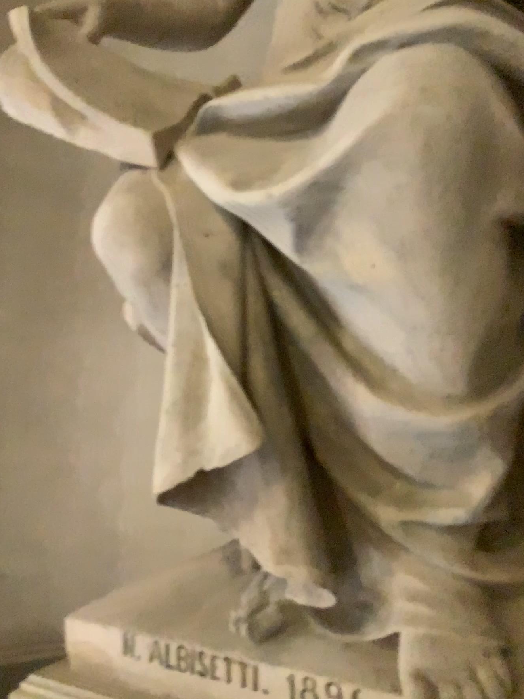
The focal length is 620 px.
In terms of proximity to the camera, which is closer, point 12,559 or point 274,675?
point 274,675

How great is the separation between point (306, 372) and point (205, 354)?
0.22 meters

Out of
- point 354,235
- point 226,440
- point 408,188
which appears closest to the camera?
point 408,188

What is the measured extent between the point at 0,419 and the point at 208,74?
1540 millimetres

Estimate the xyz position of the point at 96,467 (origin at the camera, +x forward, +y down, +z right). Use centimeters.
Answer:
(248, 47, -66)

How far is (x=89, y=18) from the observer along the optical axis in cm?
154

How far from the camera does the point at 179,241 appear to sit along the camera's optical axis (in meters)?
1.23

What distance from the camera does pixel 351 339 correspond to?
119 cm

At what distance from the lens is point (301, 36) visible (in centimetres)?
170

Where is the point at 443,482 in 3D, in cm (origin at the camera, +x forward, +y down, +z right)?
(121, 26, 35)

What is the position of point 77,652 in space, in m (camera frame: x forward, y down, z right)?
(1.59, 0.76, -0.46)

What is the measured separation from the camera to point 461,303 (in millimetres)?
1040

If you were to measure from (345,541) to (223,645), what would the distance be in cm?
35

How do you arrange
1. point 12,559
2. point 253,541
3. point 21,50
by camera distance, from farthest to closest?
1. point 12,559
2. point 21,50
3. point 253,541

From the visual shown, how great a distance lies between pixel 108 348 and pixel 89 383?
0.16m

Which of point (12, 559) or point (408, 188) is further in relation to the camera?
point (12, 559)

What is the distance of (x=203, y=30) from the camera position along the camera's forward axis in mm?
1959

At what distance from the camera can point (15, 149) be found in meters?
2.47

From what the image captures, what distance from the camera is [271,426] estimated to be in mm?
1205

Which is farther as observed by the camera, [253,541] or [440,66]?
[253,541]

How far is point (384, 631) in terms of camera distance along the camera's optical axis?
126 centimetres

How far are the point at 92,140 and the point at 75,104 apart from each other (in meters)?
0.09

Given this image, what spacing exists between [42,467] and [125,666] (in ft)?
3.60
